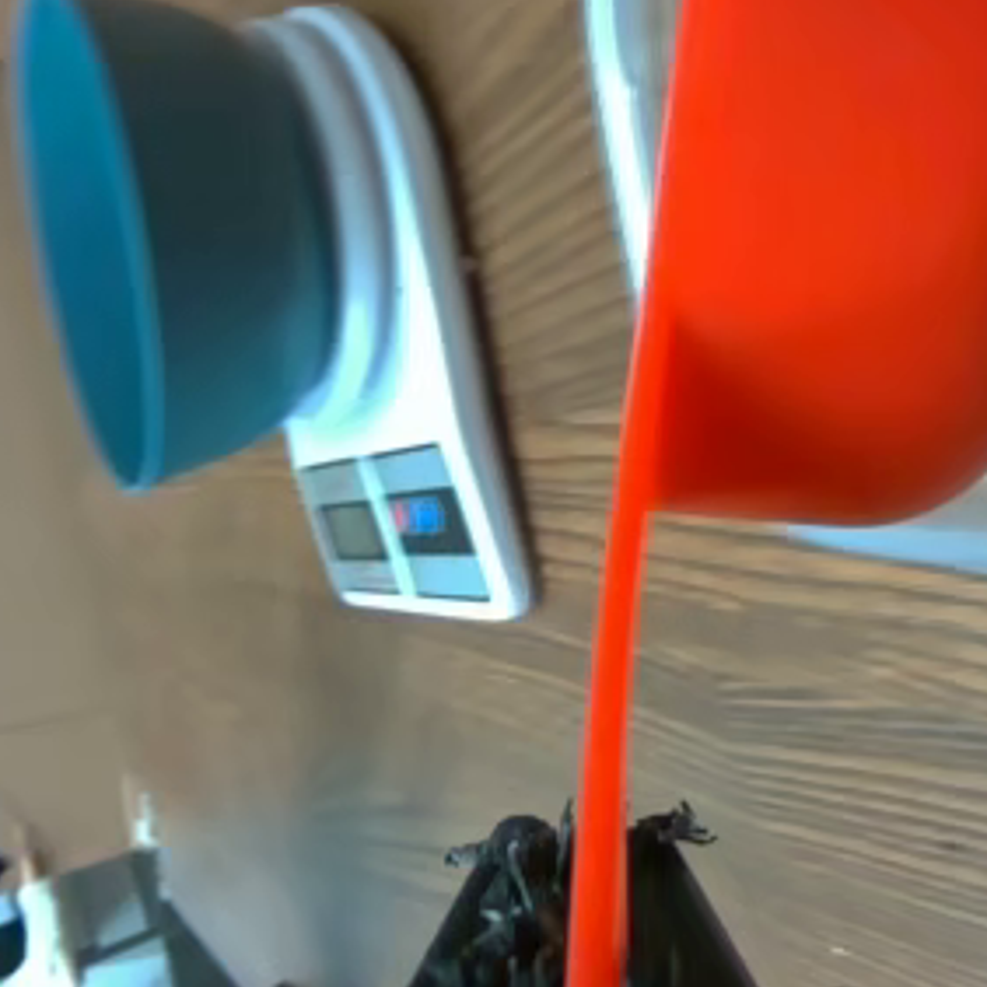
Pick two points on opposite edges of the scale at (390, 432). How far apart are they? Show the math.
Real size ≈ 21.3 cm
Edges: (301, 8), (432, 613)
Apparent size = √((432 − 301)² + (613 − 8)²) = 619 px
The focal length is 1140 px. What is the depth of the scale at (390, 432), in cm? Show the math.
Depth = focal length × real size ÷ apparent size = 1140 × 21.3 ÷ 619 = 39.2 cm
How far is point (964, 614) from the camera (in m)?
0.231
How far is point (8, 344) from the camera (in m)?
1.046
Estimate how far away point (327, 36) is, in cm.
36.8
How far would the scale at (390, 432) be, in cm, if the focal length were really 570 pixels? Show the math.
Depth = focal length × real size ÷ apparent size = 570 × 21.3 ÷ 619 = 19.6 cm
